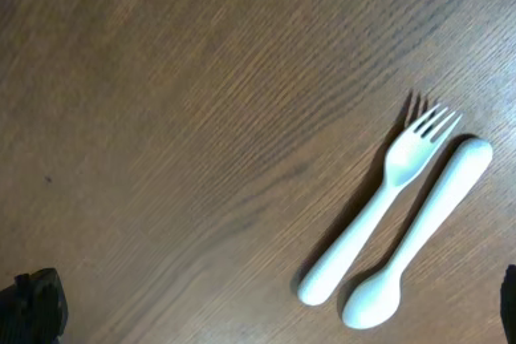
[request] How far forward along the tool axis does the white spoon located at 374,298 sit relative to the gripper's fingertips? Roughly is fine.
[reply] 148 mm
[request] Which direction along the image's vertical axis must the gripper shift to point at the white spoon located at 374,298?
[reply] down
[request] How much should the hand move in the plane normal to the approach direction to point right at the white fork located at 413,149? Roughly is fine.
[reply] 82 mm right; 42 mm down
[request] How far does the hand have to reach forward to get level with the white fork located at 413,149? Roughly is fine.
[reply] 157 mm
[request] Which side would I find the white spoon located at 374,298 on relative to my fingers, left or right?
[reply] right
